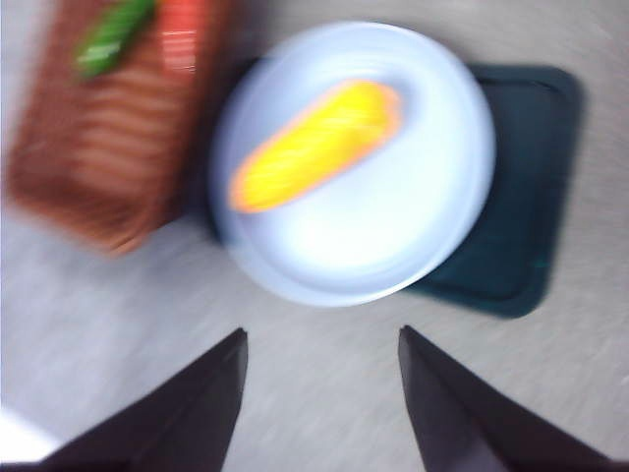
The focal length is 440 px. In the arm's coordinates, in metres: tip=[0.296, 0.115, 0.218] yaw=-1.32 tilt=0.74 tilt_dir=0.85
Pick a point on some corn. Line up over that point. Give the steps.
Corn: at (314, 146)
Spot straight below the gripper: (454, 339)
Error right in the image ≈ -0.076 m
Error up in the image ≈ 0.127 m
Image right, in the arm's axes = (cos(yaw), sin(yaw)) = (cos(-1.32), sin(-1.32)) = (0.248, -0.969)
Image up, in the arm's axes = (-sin(yaw), cos(yaw)) = (0.969, 0.248)
Move = error right · image right + error up · image up = -0.076 · (0.248, -0.969) + 0.127 · (0.969, 0.248) = (0.104, 0.105) m
New position = tip + move = (0.296, 0.115) + (0.104, 0.105) = (0.400, 0.220) m
Length of the move = √(0.104² + 0.105²) = 0.148 m
Already lined up (within 0.02 m)? 0.148 ≥ 0.02, so no
